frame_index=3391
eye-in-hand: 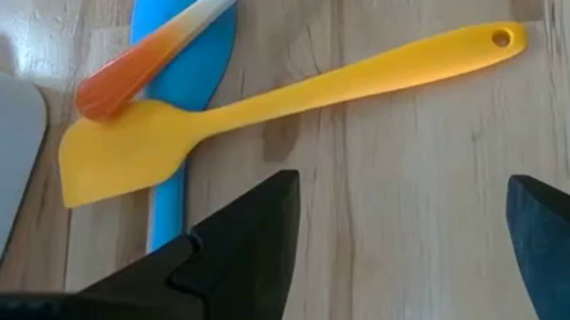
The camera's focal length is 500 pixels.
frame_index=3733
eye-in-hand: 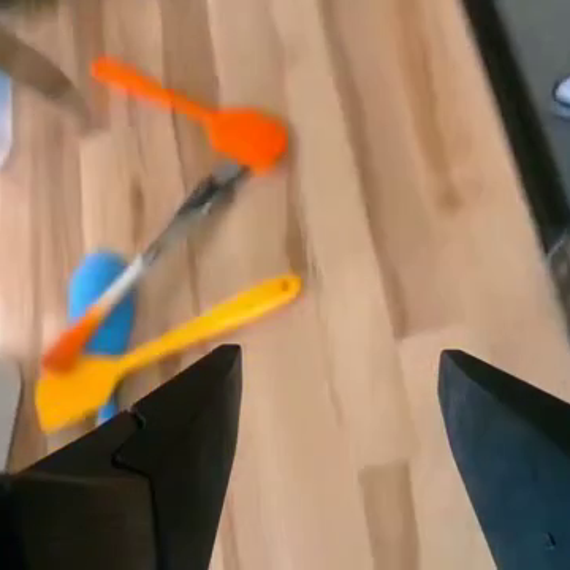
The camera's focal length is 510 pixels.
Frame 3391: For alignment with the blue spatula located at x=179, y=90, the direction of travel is left.
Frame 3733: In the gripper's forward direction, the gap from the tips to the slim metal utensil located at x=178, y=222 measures 26.6 cm.
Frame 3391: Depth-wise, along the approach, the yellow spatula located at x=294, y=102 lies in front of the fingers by 9.7 cm.
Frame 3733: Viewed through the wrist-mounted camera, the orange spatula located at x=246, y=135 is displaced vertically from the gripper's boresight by 3.4 cm up.
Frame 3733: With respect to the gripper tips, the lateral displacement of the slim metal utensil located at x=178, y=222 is 9.2 cm to the left.
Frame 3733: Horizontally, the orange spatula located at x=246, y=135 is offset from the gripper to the left.
